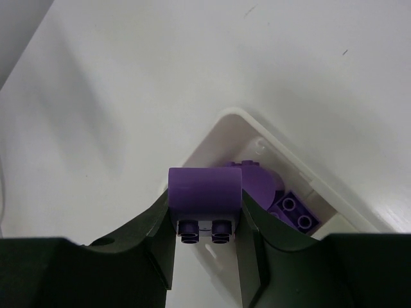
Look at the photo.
Can you tell how far the purple brick @ x=204, y=189 is from the camera in cm?
11.0

